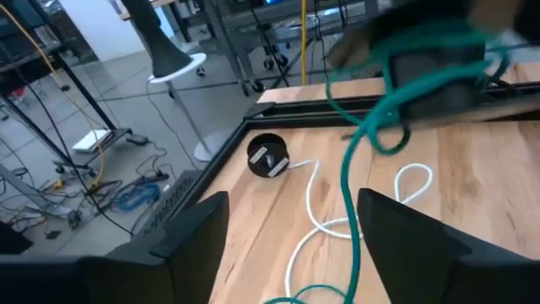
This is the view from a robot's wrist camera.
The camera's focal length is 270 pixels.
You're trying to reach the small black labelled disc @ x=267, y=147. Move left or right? left
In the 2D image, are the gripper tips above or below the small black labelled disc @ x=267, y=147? below
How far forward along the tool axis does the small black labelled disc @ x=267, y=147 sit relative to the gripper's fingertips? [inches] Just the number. 12.2
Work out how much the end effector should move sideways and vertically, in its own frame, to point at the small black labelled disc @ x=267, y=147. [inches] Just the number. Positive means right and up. (-0.8, -3.1)
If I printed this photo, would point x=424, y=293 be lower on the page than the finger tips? yes
